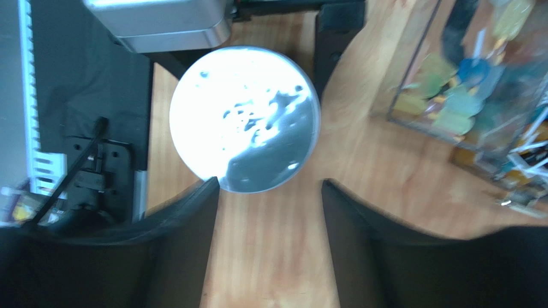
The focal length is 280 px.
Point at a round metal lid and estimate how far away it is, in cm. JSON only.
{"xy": [244, 111], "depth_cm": 15.6}
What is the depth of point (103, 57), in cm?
25.7
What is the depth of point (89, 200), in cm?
28.9
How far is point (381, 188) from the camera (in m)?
0.257
